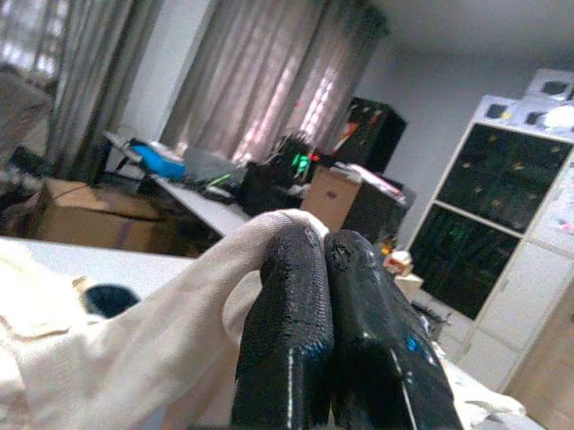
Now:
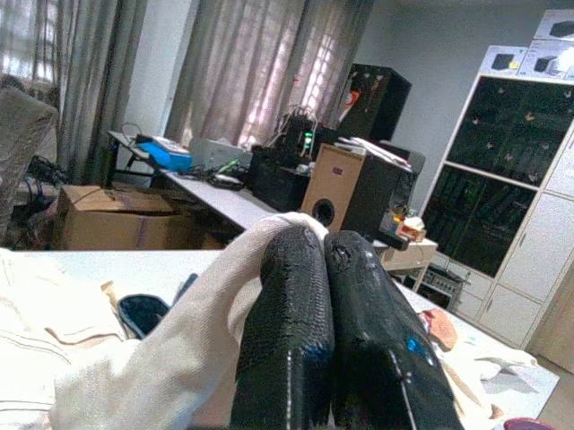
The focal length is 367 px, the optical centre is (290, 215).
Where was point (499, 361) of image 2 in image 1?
[486, 406]
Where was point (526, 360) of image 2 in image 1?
[513, 407]
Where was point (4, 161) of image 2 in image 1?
out of view
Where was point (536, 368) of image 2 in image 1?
[522, 417]
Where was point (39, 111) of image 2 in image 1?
[32, 99]
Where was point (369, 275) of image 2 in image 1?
on the gripper
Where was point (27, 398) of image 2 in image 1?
out of view
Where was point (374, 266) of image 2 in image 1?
on the gripper
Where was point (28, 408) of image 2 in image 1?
out of view
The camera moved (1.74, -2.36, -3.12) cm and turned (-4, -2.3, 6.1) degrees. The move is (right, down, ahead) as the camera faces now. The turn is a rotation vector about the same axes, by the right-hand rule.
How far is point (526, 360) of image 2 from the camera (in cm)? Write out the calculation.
In image 1: (513, 407)
Lens distortion: small
With the camera's turn undone = (513, 407) rotated by (4, 2.3, -6.1) degrees = (544, 355)
Disparity in x = 544 - 526 = 18 px
Pixels from centre = 544 - 290 = 254 px
Depth = (focal length · move right - pixels from centre · move ahead) / disparity = (367 · 1.74 - 254 · (-3.12)) / 18 = (638.58 - (-792.48)) / 18 = 1431.06 / 18 = 79.5 cm
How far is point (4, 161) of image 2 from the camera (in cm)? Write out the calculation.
In image 1: out of view, so can't triangulate
Depth ≈ 110.9 cm
